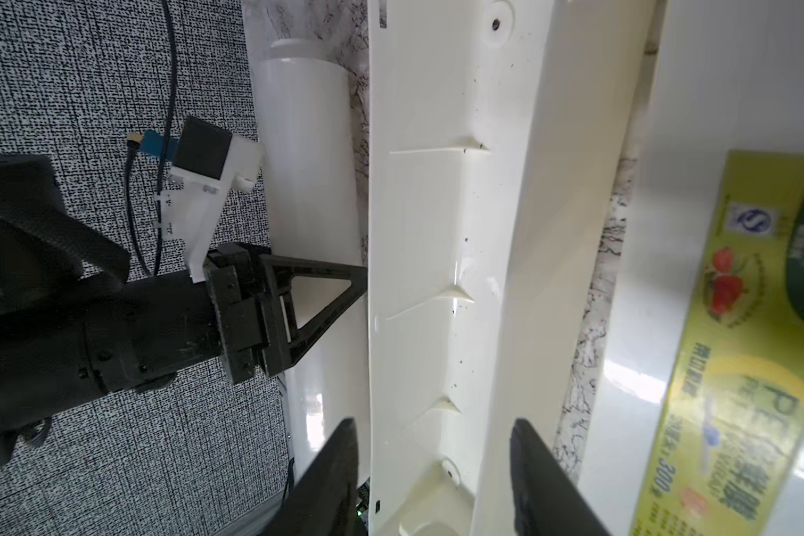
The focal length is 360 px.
(1) The translucent plastic wrap roll at (301,85), left or right of the fingertips, and how much?
A) 9.6 centimetres to the right B) 9.6 centimetres to the left
Solution: B)
(2) The yellow label at (801,212) sideways from the fingers: how far?
A) 8.7 centimetres to the right B) 8.7 centimetres to the left
Solution: A)
(3) Along the approach vector, what's the offset from the TCP to the translucent plastic wrap roll at (301,85)?
A) 20.4 centimetres B) 13.0 centimetres
Solution: A)
